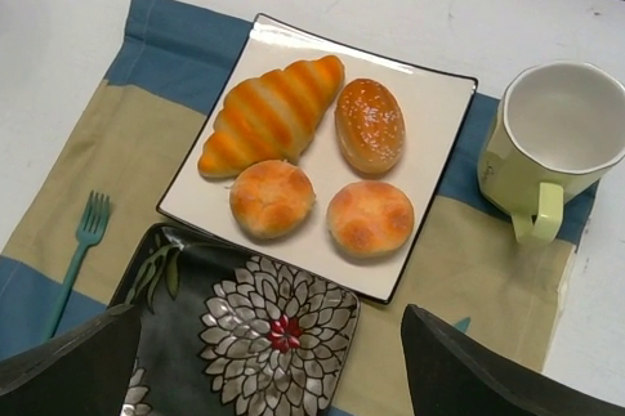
Suppose the left side of the image were blacked out. Would the part of the white plate near (434, 99) be hidden?
A) no
B) yes
A
Mirror this picture across its horizontal midline: is the white plate near (434, 99) now left or right of centre?
A) left
B) right
B
